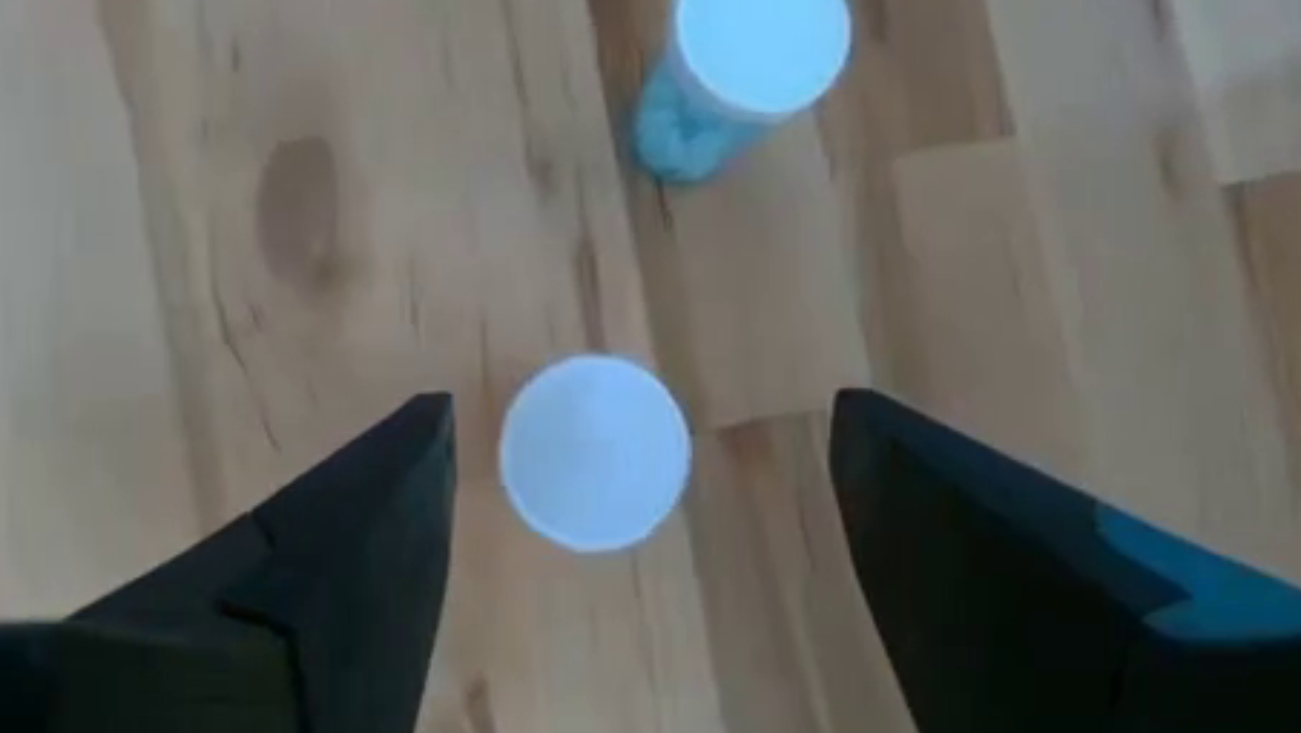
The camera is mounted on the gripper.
Determine the physical width of the white cap at (593, 429).
It measures about 26 mm.
What distance separates the white cap at (593, 429) from the camera?
129 mm or so.
